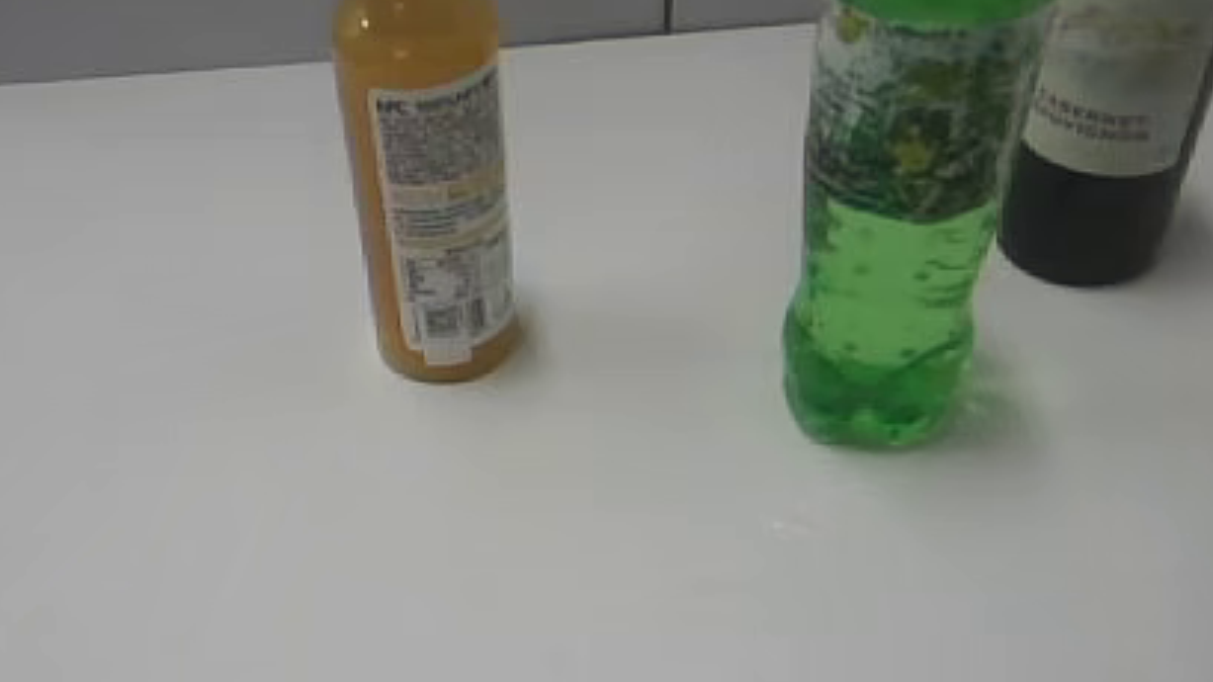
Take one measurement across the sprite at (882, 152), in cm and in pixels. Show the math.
Real span ≈ 5.5 cm
Opposite edges: (805, 143), (1003, 167)
Span in the image = √((1003 − 805)² + (167 − 143)²) = 199 px
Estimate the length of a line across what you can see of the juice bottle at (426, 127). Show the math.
Real span ≈ 4.9 cm
Opposite edges: (344, 133), (501, 122)
Span in the image = √((501 − 344)² + (133 − 122)²) = 157 px
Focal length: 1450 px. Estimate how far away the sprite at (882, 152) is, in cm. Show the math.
Depth = focal length × real span ÷ span in the image = 1450 × 5.5 ÷ 199 = 40.1 cm
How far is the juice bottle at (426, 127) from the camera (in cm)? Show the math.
Depth = focal length × real span ÷ span in the image = 1450 × 4.9 ÷ 157 = 45.3 cm
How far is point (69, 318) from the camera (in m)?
0.56
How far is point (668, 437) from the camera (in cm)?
50.5
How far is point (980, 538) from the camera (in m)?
0.47
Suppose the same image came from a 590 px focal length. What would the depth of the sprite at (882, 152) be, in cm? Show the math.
Depth = focal length × real span ÷ span in the image = 590 × 5.5 ÷ 199 = 16.3 cm
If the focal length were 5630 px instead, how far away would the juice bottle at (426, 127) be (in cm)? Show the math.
Depth = focal length × real span ÷ span in the image = 5630 × 4.9 ÷ 157 = 175.7 cm
